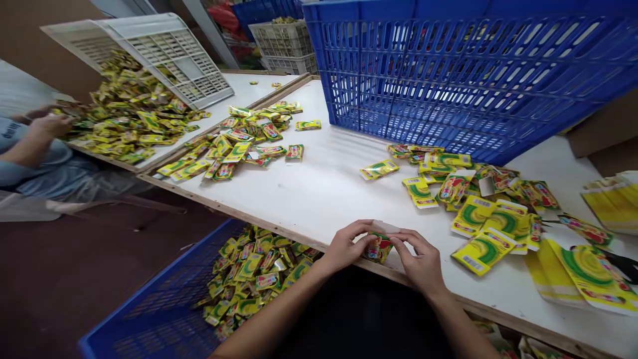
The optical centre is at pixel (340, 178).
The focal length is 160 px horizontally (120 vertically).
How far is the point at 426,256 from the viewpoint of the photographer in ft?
0.849

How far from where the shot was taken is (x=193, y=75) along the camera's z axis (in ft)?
2.500

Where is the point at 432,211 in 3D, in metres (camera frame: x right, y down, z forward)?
(0.242, 0.116, 0.417)

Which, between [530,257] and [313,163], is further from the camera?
[313,163]

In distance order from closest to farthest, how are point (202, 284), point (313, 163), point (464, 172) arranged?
point (464, 172) < point (313, 163) < point (202, 284)

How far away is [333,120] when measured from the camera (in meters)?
0.675

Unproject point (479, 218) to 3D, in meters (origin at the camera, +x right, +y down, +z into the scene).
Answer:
(0.323, 0.124, 0.369)

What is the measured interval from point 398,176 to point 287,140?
1.561 ft

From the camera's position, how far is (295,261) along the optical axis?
59.9 centimetres

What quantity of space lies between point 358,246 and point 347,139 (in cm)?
49.2

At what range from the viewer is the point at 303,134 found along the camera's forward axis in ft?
2.196

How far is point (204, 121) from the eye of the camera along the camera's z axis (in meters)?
0.824

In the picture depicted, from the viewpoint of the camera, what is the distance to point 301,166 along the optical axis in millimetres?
561

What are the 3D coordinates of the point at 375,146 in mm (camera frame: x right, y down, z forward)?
(131, -157, 592)

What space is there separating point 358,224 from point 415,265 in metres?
0.125

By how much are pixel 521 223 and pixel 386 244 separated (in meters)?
0.316

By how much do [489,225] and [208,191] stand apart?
2.630ft

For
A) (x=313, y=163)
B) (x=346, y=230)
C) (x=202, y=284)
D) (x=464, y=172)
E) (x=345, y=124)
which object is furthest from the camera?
(x=202, y=284)

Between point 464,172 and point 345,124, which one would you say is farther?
point 345,124

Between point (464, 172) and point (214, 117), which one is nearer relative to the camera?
point (464, 172)

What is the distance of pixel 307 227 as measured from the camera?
0.415 metres

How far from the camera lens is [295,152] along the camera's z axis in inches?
22.54

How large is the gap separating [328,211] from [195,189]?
0.466 m
